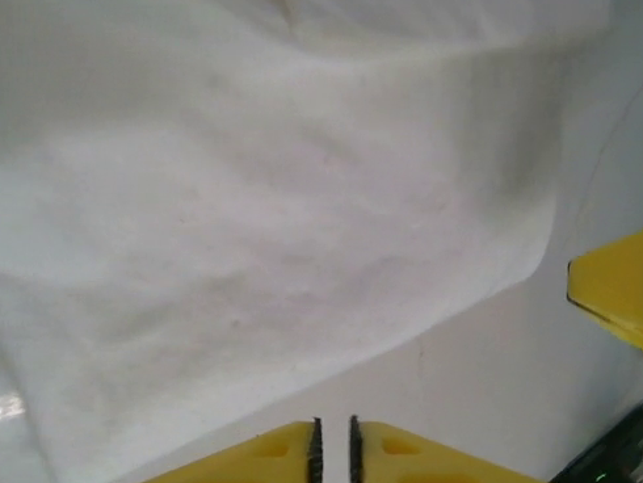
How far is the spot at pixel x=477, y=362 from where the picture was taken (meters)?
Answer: 0.293 m
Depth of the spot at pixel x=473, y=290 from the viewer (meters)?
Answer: 0.270 m
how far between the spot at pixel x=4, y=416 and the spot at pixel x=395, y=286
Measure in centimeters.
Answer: 15.6 cm
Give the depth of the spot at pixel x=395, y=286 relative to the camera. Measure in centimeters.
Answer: 23.5 cm
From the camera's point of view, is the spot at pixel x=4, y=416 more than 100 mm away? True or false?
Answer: true
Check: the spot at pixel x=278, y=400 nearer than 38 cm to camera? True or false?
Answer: true
